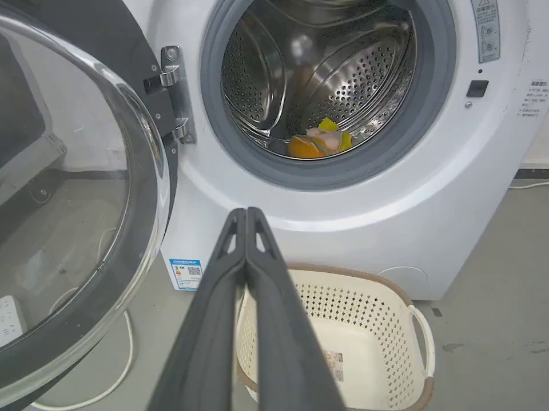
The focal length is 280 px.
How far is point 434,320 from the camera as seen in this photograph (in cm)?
64.2

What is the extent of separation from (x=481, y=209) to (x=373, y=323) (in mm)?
294

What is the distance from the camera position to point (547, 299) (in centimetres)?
67.5

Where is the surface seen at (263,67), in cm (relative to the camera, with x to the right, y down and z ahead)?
(-2.9, -35.8, 71.1)

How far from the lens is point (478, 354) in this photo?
0.582 meters

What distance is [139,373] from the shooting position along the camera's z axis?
53.8 centimetres

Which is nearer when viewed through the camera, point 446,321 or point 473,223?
point 473,223

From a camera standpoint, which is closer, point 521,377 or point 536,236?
point 521,377

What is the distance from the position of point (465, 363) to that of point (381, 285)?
0.241 metres

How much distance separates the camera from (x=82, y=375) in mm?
528

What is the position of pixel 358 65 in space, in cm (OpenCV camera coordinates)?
(20.7, -34.8, 69.9)

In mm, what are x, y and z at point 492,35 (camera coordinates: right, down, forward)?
(267, -208, 343)

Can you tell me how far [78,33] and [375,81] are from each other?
0.653 meters

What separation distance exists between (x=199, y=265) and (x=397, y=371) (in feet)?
1.359

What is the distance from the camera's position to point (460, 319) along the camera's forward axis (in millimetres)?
640

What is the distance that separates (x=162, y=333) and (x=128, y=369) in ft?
0.305

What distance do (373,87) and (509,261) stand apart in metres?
0.581

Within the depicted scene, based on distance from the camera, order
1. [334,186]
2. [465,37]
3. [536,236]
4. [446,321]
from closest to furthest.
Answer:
[465,37]
[334,186]
[446,321]
[536,236]

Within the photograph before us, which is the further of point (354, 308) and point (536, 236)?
point (536, 236)

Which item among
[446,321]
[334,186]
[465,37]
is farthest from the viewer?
[446,321]

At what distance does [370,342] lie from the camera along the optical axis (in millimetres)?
587

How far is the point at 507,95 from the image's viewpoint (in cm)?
37.5

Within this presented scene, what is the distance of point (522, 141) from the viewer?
0.406m
